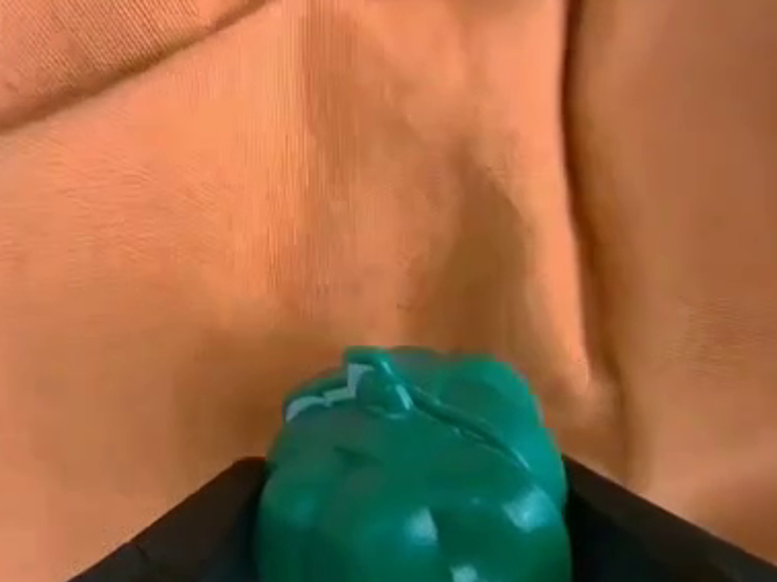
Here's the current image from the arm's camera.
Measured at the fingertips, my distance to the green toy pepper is 31 millimetres.
